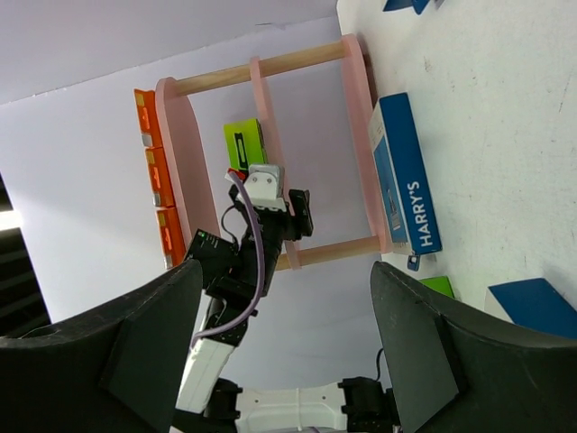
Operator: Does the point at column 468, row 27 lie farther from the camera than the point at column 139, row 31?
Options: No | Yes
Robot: No
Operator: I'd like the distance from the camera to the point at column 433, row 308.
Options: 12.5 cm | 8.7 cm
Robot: 8.7 cm
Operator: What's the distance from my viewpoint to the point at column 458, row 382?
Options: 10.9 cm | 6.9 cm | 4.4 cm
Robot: 6.9 cm
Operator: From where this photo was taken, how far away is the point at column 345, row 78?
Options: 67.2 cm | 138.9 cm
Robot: 67.2 cm
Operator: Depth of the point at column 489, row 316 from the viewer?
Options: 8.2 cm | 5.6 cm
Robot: 8.2 cm
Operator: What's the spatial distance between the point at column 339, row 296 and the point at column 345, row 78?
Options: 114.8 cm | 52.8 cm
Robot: 52.8 cm
